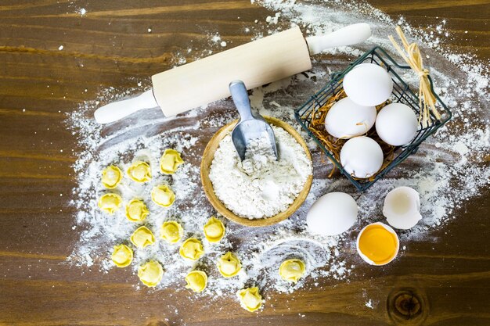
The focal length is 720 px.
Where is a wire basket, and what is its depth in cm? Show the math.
Position in the image: (396, 97)
Opposite edges: (296, 109), (451, 114)
Apparent size = √((451 - 296)² + (114 - 109)²) = 155 px
Physical size ≈ 16.6 cm
Distance from the camera = focal length · physical size / apparent size = 720 · 16.6 / 155 = 77.1 cm
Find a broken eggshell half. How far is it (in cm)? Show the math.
Position in the image: (402, 208)
Opposite edges: (402, 187), (402, 229)
Apparent size = 229 - 187 = 42 px
Physical size ≈ 4.6 cm
Distance from the camera = focal length · physical size / apparent size = 720 · 4.6 / 42 = 78.9 cm
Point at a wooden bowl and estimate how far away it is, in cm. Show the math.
Position in the image: (221, 205)
Opposite edges: (201, 162), (306, 195)
Apparent size = √((306 - 201)² + (195 - 162)²) = 110 px
Physical size ≈ 11.4 cm
Distance from the camera = focal length · physical size / apparent size = 720 · 11.4 / 110 = 74.6 cm
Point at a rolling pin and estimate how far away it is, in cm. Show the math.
Position in the image: (232, 67)
Opposite edges: (96, 116), (369, 27)
Apparent size = √((369 - 96)² + (116 - 27)²) = 287 px
Physical size ≈ 30.1 cm
Distance from the camera = focal length · physical size / apparent size = 720 · 30.1 / 287 = 75.5 cm
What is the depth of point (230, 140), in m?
0.754
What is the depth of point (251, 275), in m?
0.790
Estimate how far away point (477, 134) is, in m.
0.794
